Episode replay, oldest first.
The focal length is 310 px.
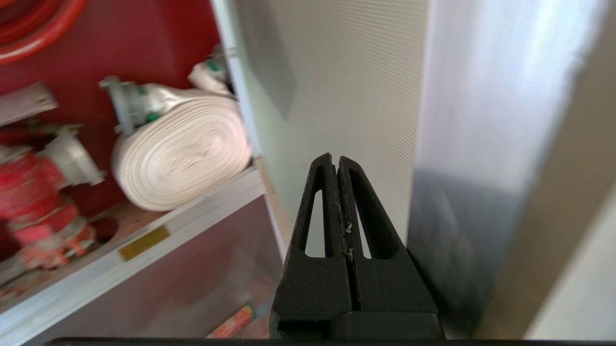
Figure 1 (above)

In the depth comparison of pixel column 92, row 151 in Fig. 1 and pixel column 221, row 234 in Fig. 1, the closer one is pixel column 92, row 151 in Fig. 1.
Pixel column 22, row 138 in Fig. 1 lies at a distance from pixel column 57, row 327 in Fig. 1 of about 33.2cm.
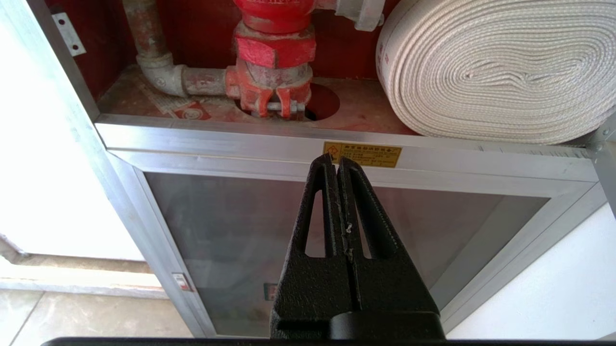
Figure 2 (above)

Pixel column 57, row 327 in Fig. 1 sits 54.7cm from the camera.
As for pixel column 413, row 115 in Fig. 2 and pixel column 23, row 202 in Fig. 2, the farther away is pixel column 23, row 202 in Fig. 2.
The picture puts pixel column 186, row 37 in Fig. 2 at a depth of 40.3cm.
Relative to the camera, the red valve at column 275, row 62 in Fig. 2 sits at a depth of 34.0cm.
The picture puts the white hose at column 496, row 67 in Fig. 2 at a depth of 33.8cm.
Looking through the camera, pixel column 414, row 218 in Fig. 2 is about 47.2cm away.
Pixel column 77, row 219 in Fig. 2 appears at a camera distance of 87.9cm.
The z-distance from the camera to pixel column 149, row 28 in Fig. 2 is 35.2cm.
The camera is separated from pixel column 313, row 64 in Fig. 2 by 47.0cm.
